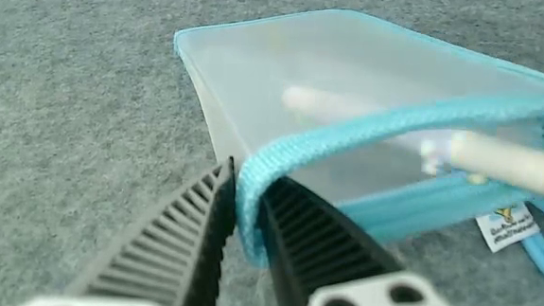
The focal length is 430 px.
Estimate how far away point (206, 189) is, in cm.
11.2
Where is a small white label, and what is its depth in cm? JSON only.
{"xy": [506, 225], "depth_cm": 20.3}
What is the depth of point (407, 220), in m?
0.139
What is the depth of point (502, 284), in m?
0.188
